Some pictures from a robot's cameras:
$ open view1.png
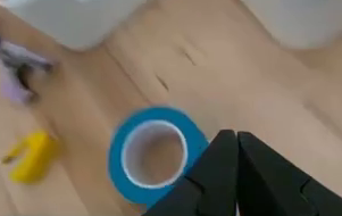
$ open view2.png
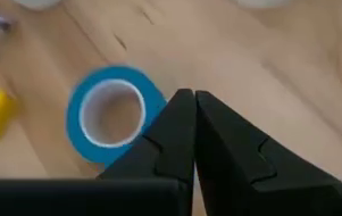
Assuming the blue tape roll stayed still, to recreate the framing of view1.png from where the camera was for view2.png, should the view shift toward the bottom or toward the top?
Toward the top
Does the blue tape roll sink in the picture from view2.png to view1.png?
Yes
